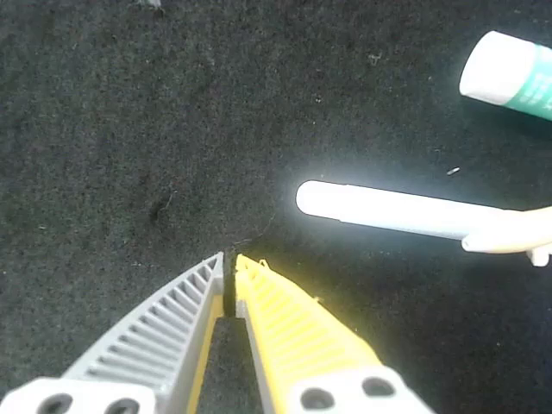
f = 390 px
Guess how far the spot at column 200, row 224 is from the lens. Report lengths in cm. 15.0 centimeters
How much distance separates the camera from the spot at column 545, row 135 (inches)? 5.5 inches
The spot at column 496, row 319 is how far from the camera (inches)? 5.6 inches
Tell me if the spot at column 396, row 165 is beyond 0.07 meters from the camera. yes
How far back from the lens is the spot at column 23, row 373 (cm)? 15.2 centimeters
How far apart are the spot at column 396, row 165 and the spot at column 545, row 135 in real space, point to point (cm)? 5.3 centimeters
